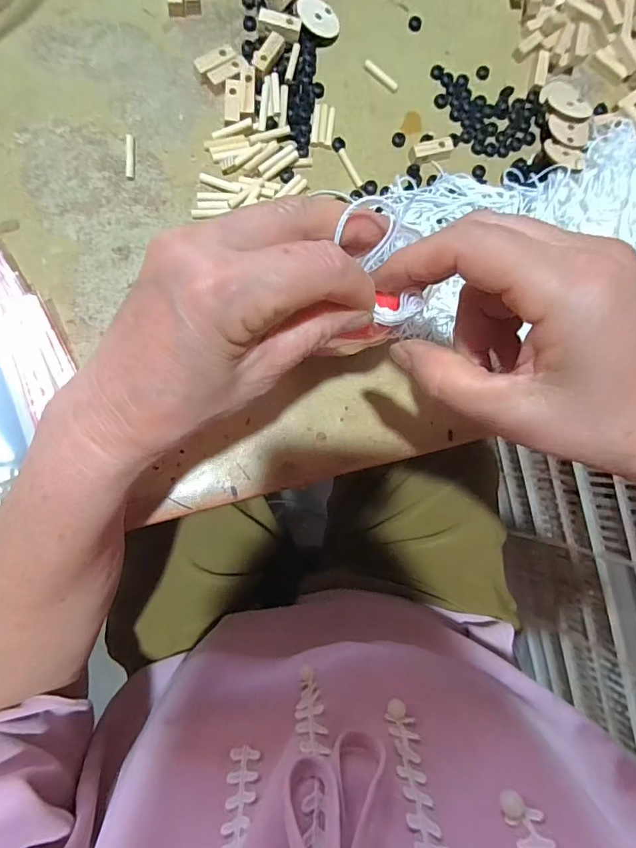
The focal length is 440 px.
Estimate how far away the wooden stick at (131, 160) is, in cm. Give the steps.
Opposite edges: (130, 134), (130, 180)
True span ≈ 3.2 cm
Apparent span = 180 − 134 = 46 px
Depth = focal length × true span / apparent span = 440 × 3.2 / 46 = 30.6 cm
